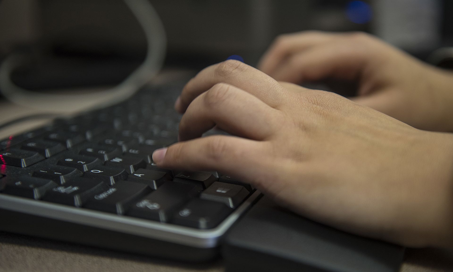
Tell me the distance from the camera to the keyboard key near (164, 201). No need to be exact.
=> 246 mm
What depth would a depth sensor at the camera report for point (51, 224)? No need to be exact.
=> 248 mm
In this picture, how far from the camera is point (362, 188)? No need to be exact.
=> 243 mm
the depth at point (56, 211)? No need to be exact.
=> 245 mm
How much is the distance from point (362, 188) to the keyboard key near (164, 201)? No need to be exact.
=> 86 mm
Looking at this photo, what's the depth of point (312, 167)? No need to be exact.
=> 251 mm
